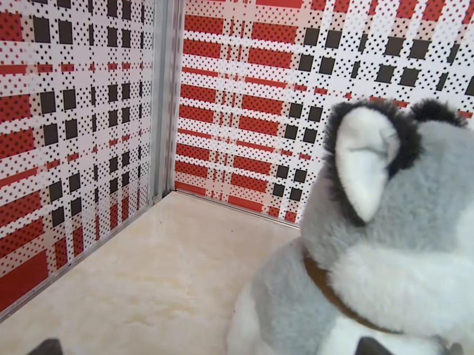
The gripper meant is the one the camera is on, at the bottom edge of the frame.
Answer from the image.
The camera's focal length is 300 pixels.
**Question:** Guess how far the plush dog is from the lens. Tell me briefly.
**Answer:** Around 13.6 centimeters.

**Question:** Does the end effector need a leftward or rightward shift to align with the plush dog? Tell me briefly.
**Answer:** Should be right.

